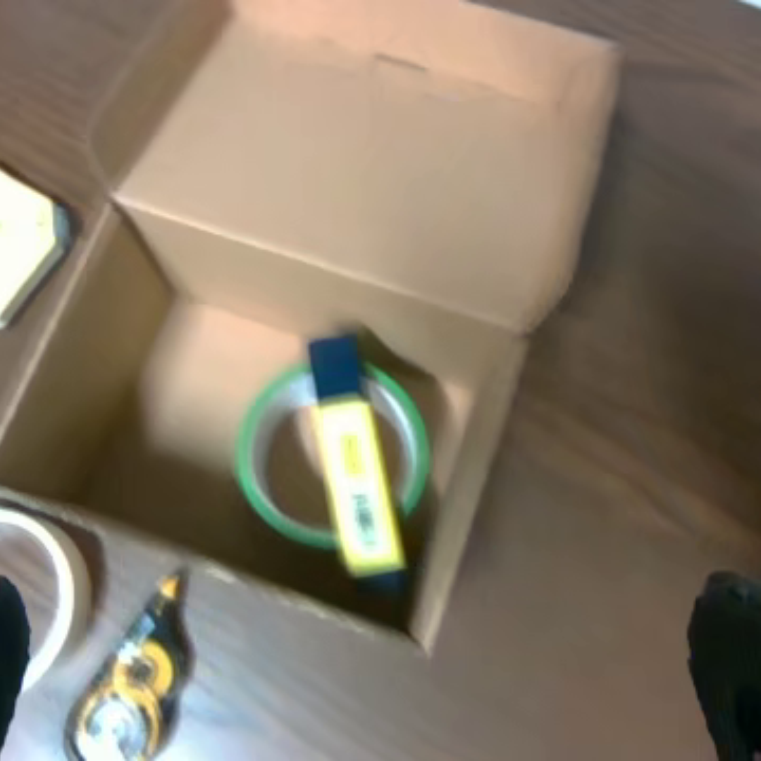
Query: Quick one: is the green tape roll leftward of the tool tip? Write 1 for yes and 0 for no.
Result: 1
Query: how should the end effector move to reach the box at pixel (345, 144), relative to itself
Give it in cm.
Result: Estimate: 0.4cm left, 3.8cm up and 26.1cm forward.
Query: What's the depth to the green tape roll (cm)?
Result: Around 34.5cm.
